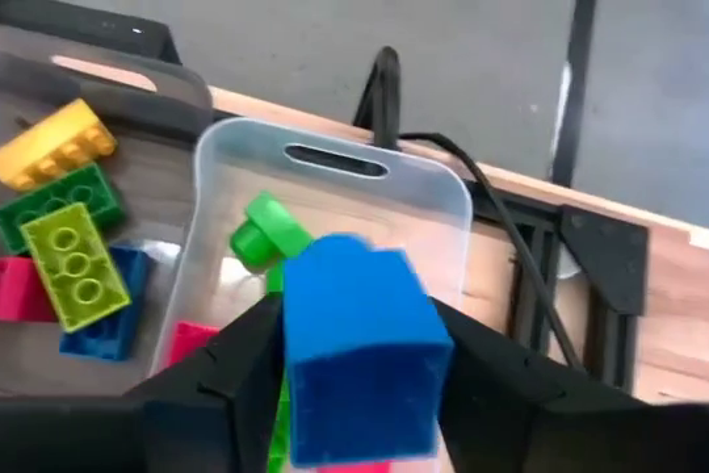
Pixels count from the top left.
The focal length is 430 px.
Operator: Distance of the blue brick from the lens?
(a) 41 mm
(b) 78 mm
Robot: (b)
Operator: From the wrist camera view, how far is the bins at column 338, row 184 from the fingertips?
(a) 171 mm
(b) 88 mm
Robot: (a)
